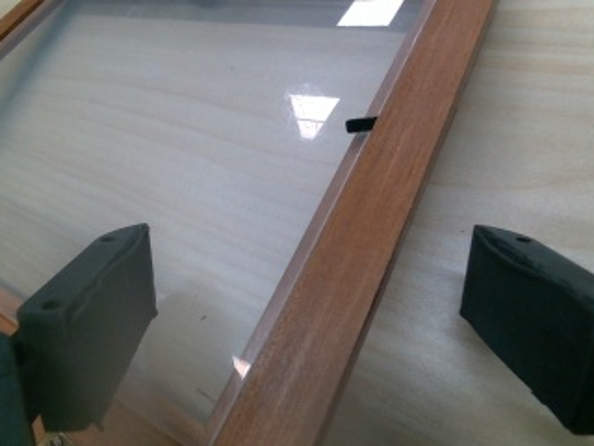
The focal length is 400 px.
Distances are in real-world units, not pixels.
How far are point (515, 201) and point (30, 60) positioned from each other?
276mm

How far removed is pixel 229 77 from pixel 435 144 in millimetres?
119

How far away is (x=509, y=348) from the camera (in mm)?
78

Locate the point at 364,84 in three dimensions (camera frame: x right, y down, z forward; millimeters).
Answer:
(26, -53, 156)

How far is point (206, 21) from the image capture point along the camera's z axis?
200 mm

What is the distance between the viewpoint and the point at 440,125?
9.2 centimetres

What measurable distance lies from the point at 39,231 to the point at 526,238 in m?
0.193

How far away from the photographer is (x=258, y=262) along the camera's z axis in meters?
0.142

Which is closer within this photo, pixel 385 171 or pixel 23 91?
pixel 385 171

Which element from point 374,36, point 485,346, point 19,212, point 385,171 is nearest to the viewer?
point 385,171

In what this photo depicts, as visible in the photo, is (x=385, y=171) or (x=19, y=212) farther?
(x=19, y=212)

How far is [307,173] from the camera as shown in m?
0.149

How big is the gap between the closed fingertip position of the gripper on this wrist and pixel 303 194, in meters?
0.038

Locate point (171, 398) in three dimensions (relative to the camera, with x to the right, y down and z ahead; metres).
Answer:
(-0.041, 0.058, 0.130)

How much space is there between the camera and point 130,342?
81mm

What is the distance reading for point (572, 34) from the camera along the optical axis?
5.46 inches

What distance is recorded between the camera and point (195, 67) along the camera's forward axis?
0.190 metres

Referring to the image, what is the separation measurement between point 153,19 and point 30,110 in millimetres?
87

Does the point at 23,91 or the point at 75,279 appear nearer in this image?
the point at 75,279

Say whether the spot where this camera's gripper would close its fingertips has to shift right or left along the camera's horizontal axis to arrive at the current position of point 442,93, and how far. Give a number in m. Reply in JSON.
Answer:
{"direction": "right", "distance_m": 0.032}

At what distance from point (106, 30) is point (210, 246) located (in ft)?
0.529

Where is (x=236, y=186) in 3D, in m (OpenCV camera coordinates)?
(-0.024, -0.014, 0.157)

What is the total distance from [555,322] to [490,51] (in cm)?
11.3

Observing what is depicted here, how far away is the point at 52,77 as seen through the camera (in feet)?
0.740

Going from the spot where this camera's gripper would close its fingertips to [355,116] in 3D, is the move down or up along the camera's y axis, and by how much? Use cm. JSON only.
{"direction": "up", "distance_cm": 4.6}

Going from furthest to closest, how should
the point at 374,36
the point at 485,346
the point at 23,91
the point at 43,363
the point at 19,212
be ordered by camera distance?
the point at 23,91 > the point at 19,212 > the point at 374,36 > the point at 485,346 > the point at 43,363

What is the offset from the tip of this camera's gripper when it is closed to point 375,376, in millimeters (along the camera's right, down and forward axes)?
(21, 38, 5)
